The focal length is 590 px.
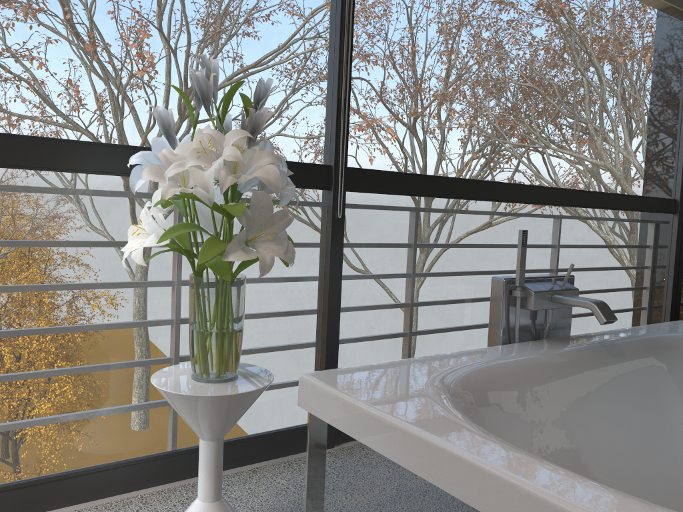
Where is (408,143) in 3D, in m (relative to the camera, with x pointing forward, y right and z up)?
(3.81, 0.43, 0.69)

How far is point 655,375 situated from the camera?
2.09 metres

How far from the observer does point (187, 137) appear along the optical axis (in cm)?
152

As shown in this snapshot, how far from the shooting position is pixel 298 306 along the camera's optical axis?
11.1 ft

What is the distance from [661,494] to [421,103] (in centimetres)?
1519

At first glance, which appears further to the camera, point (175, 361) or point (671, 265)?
point (175, 361)

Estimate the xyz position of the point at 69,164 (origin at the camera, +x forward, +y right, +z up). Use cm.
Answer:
(168, -77, 24)

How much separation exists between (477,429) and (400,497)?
885mm

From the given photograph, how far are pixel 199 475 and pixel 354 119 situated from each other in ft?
8.53

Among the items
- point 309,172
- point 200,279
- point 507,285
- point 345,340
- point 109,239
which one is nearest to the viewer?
point 200,279

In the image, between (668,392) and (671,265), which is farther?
(671,265)

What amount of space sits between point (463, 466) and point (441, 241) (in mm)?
2810

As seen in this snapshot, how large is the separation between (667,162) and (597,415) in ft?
21.1

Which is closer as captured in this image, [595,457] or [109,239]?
[595,457]

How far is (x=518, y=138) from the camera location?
14.1m

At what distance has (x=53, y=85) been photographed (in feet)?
11.1

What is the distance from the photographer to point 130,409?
4.91 m

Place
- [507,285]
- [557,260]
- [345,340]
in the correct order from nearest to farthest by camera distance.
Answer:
[507,285], [345,340], [557,260]

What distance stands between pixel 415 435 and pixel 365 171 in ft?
4.37

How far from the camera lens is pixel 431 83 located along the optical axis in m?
3.94

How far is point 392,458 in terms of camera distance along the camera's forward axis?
1.19 metres

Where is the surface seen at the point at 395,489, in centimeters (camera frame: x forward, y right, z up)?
(196, 18, -80)

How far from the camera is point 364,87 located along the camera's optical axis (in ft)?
12.3
